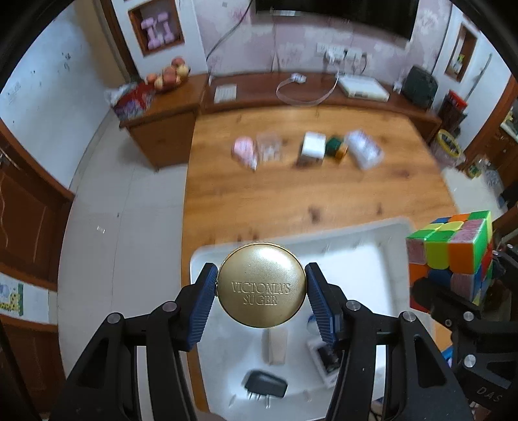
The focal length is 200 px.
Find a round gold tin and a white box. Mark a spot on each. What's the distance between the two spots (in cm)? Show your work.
Round gold tin: at (261, 285), depth ~ 10.0 cm
White box: at (312, 147), depth ~ 36.0 cm
Difference across the image ~ 19.7 cm
Depth difference = 36.0 - 10.0 = 26.0 cm
Distance = sqrt(difference across the image**2 + depth difference**2) = sqrt(19.7**2 + 26.0**2) = 32.6 cm
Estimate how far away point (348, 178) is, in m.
0.359
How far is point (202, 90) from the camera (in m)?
0.834
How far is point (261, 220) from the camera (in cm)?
33.1
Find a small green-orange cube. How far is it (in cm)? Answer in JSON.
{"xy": [337, 149], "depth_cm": 35.2}
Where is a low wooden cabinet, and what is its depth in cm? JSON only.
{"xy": [162, 126], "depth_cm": 87.9}
